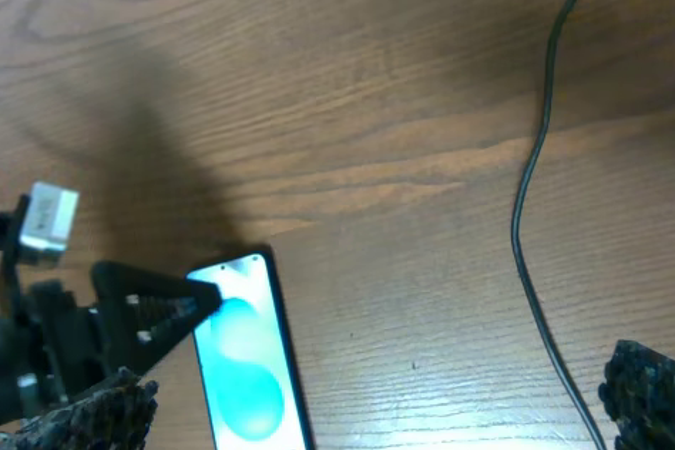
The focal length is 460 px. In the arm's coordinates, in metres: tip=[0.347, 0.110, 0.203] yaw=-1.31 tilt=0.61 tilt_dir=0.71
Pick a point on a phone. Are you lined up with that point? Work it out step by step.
Phone: at (252, 389)
Spot straight below the gripper: (457, 323)
Gap right in the picture: about -0.143 m
Gap up in the picture: about -0.050 m
Picture right, in the arm's axes = (cos(yaw), sin(yaw)) = (cos(-1.31), sin(-1.31)) = (0.258, -0.966)
Picture up, in the arm's axes = (-sin(yaw), cos(yaw)) = (0.966, 0.258)
Move = gap right * picture right + gap up * picture up = -0.143 * (0.258, -0.966) + (-0.050) * (0.966, 0.258) = (-0.085, 0.125) m
Target = tip + move = (0.347, 0.110) + (-0.085, 0.125) = (0.262, 0.235) m
Length of the move = sqrt((-0.085)^2 + 0.125^2) = 0.151 m
Lined up (within 0.02 m)? 0.151 >= 0.02, so no
